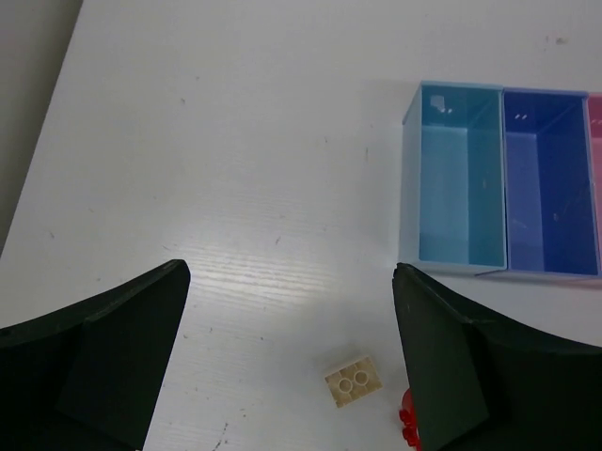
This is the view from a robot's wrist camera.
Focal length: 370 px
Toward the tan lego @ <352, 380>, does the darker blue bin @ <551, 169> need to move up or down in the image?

down

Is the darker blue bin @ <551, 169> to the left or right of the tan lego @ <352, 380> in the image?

right

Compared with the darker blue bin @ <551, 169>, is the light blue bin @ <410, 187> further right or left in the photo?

left

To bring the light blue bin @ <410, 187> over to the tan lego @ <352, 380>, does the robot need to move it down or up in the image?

down

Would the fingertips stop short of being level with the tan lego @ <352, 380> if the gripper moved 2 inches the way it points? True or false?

false

